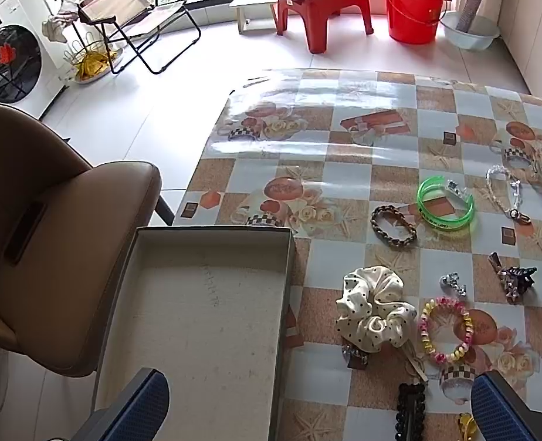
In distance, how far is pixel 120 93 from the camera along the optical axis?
188.8 centimetres

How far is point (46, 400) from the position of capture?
3.162 ft

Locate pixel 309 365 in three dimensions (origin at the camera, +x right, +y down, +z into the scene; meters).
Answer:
(0.039, 0.152, 0.359)

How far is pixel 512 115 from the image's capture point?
494 millimetres

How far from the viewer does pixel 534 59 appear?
113.8 cm

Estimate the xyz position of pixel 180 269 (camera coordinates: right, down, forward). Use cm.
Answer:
(-11.7, 6.0, 45.1)

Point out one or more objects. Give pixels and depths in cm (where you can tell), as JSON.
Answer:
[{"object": "green bangle", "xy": [445, 213]}, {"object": "cream dotted scrunchie", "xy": [372, 307], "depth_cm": 36.4}, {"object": "pink-yellow bead bracelet", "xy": [445, 329]}, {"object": "brown braided bracelet", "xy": [393, 228]}, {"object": "black beaded clip", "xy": [410, 421], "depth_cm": 29.6}]

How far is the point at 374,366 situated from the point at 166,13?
7.125 feet

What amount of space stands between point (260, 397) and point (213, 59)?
188.2 cm

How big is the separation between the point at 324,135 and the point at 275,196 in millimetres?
130

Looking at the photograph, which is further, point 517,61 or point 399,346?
point 517,61

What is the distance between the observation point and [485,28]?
1.483 m

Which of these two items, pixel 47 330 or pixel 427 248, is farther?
pixel 47 330

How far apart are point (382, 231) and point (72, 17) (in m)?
2.313

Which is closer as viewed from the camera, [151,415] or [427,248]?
[151,415]

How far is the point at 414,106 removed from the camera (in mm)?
537

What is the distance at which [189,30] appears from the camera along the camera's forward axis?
2.159 m

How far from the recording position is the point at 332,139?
53.1 cm
